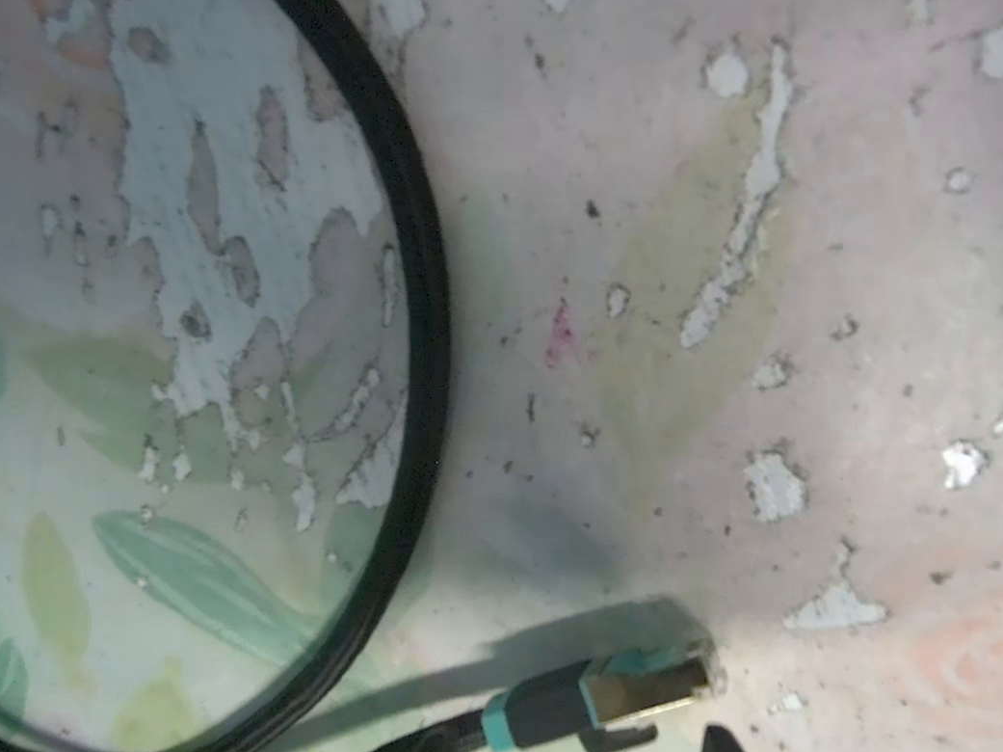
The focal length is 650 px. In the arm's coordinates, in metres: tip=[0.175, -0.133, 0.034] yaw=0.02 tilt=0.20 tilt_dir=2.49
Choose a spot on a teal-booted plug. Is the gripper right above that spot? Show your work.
Teal-booted plug: pixel (623, 687)
Going straight down, the gripper lands at: (593, 611)
Offset right in the image ≈ 0.006 m
Offset up in the image ≈ -0.010 m
Image right, in the arm's axes = (cos(yaw), sin(yaw)) = (cos(0.02), sin(0.02)) = (1.000, 0.020)
Image up, in the arm's axes = (-sin(yaw), cos(yaw)) = (-0.020, 1.000)
Move = offset right × image right + offset up × image up = 0.006 × (1.000, 0.020) + (-0.010) × (-0.020, 1.000) = (0.006, -0.010) m
New position = tip + move = (0.175, -0.133) + (0.006, -0.010) = (0.181, -0.143) m
Length of the move = √(0.006² + (-0.010)²) = 0.012 m
Lined up (within 0.02 m)? 0.012 < 0.02, so yes
